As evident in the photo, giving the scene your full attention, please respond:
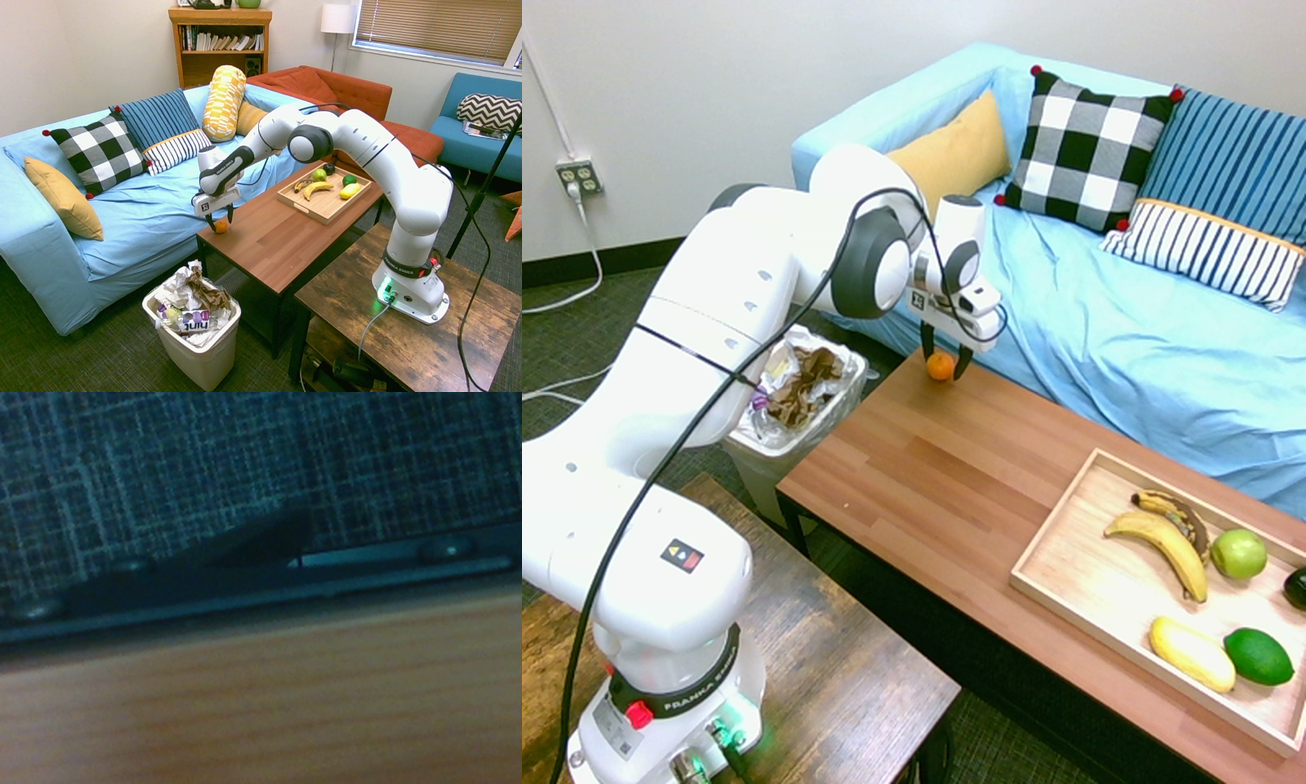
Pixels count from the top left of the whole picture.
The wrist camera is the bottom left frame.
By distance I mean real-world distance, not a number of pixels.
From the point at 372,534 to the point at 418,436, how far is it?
44 mm

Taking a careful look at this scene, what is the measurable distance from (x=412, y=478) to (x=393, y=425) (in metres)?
0.023

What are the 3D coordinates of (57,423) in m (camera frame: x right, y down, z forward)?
(-0.080, -0.066, 0.473)

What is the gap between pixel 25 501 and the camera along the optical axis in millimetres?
479

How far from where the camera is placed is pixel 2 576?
48.5 cm

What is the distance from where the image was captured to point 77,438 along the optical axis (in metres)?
0.473

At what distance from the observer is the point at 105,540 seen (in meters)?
0.479

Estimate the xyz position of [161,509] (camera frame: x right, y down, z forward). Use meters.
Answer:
(-0.040, -0.032, 0.475)

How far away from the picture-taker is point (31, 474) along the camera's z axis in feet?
1.566

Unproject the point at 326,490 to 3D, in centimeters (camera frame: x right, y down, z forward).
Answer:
(2.6, -3.9, 46.9)

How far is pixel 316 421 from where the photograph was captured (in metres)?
0.464

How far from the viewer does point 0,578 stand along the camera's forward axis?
486 mm

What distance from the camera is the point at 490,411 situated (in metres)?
0.457

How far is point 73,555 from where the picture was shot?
0.481 m
